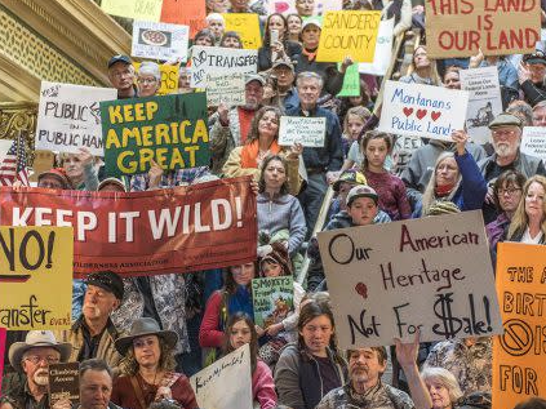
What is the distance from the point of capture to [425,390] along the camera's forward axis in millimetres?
14170

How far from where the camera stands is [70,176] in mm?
27478

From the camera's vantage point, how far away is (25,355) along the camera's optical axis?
710 inches

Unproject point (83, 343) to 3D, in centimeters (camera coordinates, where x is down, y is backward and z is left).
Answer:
(93, -2053, 127)

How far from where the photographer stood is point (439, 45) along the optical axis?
26634mm

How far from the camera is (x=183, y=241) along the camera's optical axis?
2189 cm

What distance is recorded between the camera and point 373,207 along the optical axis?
22.4 m

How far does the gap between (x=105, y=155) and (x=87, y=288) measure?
3.17 m

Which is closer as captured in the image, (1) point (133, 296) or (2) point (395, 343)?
(2) point (395, 343)

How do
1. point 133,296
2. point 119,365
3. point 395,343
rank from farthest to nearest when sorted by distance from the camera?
1. point 133,296
2. point 119,365
3. point 395,343

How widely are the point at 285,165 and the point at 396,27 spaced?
674 cm

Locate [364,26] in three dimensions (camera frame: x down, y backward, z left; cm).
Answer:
(-176, -3036, -91)

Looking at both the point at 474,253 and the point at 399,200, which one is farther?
the point at 399,200

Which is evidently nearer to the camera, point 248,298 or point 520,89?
point 248,298

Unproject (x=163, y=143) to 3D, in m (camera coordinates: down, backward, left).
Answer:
(-0.47, -23.76, 0.85)

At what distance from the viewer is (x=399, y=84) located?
27.1m

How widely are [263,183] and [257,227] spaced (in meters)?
2.70

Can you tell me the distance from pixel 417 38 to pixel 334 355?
13130 mm

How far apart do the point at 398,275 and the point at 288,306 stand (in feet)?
20.2

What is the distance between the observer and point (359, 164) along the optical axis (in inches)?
1079

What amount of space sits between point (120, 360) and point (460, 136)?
6876 millimetres

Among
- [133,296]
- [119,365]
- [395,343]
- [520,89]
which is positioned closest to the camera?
[395,343]

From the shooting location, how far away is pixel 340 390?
56.2 feet
